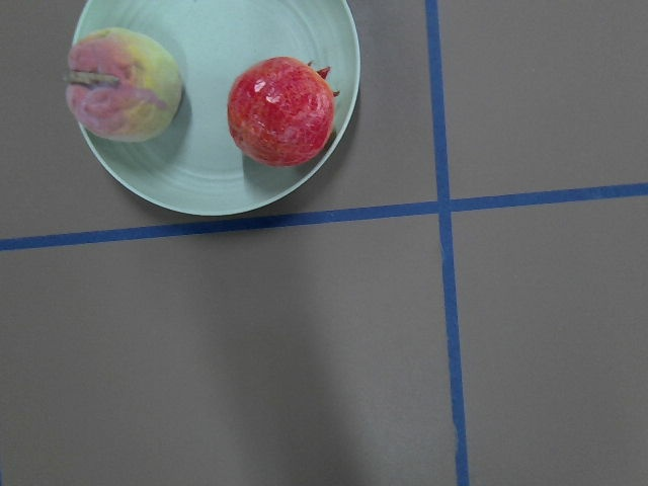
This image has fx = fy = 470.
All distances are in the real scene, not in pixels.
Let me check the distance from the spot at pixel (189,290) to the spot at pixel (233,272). Roughly 4.1 cm in a straight line.
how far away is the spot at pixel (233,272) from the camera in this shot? Maybe 39.8 cm.
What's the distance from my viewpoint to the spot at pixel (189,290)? 40.0 cm, roughly.
